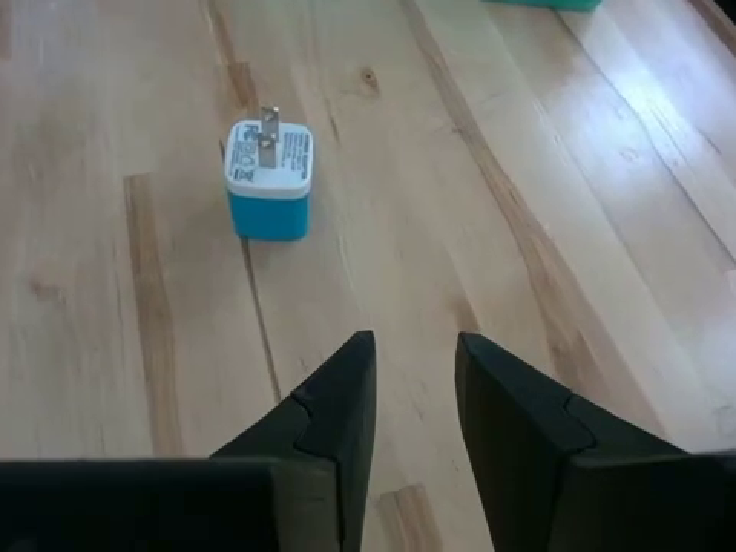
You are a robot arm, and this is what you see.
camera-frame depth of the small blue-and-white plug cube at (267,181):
18.5 cm.
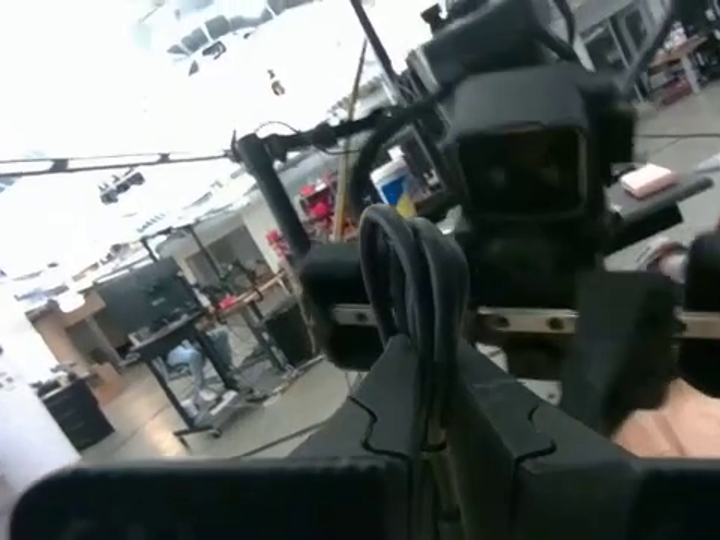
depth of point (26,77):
343.1 cm.
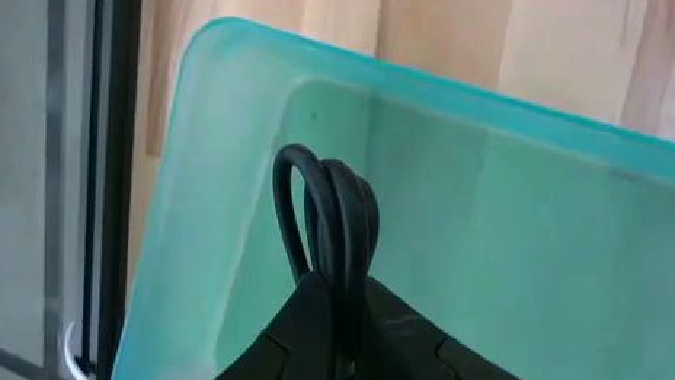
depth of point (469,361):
6.7 cm.
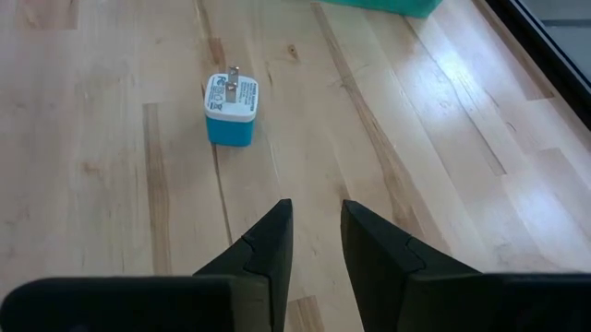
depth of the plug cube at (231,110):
18.5 cm.
